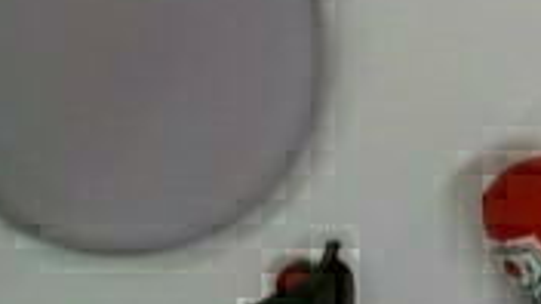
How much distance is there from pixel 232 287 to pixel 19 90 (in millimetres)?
166

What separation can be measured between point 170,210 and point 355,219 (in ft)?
0.354

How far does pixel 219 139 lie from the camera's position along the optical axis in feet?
1.836

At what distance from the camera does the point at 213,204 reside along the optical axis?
568mm

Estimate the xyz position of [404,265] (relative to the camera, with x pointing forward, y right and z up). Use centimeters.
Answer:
(56.2, 7.9, -6.8)

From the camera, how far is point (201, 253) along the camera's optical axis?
1.886 ft

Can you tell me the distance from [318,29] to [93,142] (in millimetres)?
145

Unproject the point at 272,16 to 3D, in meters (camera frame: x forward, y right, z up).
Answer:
(0.547, 0.001, 0.078)

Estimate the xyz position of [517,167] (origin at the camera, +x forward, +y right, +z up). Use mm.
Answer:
(537, 143, -9)

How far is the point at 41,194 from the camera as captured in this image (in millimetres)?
569

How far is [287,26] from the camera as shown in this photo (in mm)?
547

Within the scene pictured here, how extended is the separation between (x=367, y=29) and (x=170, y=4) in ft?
0.374

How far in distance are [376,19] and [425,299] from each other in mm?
169

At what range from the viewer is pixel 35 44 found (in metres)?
0.554

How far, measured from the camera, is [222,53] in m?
0.554

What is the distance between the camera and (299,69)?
1.802 ft

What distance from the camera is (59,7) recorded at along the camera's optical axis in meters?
0.547
